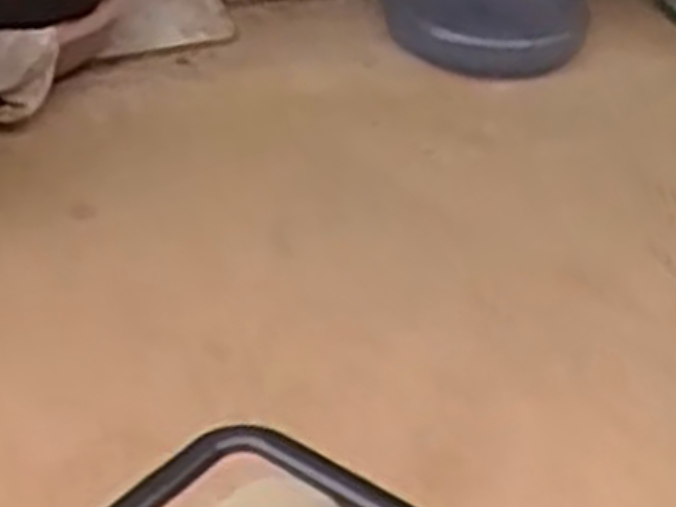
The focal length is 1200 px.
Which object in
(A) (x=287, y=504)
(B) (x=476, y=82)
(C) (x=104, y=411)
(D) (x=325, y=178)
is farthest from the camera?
(B) (x=476, y=82)

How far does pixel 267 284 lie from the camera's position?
1.09 m

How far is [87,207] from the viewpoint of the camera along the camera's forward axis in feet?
3.82

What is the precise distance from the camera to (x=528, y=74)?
1.41 meters

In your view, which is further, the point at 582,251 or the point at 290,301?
the point at 582,251

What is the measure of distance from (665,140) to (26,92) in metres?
0.70

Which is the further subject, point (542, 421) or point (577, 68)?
point (577, 68)

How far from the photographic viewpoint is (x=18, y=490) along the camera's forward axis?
91.9 cm

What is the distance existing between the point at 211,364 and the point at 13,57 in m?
0.42

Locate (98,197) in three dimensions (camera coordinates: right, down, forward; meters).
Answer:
(-0.235, -0.055, 1.171)

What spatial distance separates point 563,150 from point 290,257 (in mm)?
368

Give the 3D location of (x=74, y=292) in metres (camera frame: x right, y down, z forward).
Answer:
(-0.231, 0.033, 1.053)

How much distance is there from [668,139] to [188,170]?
0.54 m

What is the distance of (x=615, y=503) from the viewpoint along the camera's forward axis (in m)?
0.98

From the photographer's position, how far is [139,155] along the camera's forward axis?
1.22 meters

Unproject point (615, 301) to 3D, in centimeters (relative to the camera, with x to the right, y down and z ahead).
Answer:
(25.9, 4.4, 114.5)

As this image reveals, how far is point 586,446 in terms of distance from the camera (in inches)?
40.06

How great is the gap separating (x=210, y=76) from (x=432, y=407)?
530 millimetres

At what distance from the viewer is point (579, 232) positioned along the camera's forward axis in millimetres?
1217

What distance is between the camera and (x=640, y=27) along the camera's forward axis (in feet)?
4.93

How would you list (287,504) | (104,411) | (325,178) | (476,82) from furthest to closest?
1. (476,82)
2. (325,178)
3. (104,411)
4. (287,504)

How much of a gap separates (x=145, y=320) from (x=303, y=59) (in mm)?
454
